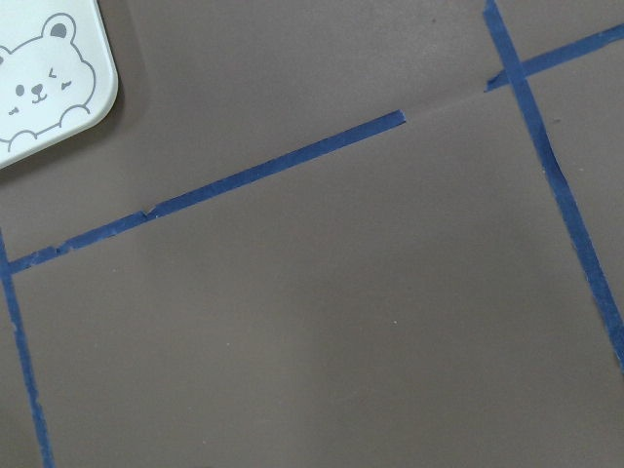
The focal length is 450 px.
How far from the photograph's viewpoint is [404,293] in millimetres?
288

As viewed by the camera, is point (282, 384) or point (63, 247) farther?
point (63, 247)

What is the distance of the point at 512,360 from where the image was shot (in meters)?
0.272

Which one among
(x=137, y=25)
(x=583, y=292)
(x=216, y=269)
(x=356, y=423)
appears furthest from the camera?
(x=137, y=25)

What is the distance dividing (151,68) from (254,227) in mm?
146

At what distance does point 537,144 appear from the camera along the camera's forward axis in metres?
0.275

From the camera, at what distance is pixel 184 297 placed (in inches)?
12.61

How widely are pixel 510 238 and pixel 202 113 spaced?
0.739ft

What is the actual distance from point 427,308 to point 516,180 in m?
0.096

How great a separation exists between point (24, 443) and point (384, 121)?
14.07 inches

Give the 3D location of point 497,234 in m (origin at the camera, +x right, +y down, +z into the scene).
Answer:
(0.114, 0.001, 0.278)

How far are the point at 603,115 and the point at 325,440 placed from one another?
0.265 m

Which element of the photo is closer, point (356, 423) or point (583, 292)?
point (583, 292)

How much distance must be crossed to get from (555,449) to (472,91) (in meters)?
0.223

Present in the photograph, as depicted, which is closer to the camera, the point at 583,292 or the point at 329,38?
the point at 583,292

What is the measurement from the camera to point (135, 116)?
337mm

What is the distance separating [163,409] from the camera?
31.9 centimetres

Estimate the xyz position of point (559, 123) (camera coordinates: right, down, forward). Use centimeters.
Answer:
(14.9, -6.6, 27.4)

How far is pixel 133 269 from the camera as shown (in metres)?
0.330

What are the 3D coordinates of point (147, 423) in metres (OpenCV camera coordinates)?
(-0.118, 0.136, 0.321)

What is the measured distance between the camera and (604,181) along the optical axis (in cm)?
26.6

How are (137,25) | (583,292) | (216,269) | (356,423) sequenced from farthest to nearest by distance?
(137,25) > (216,269) > (356,423) > (583,292)

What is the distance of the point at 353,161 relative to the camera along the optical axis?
0.300 meters
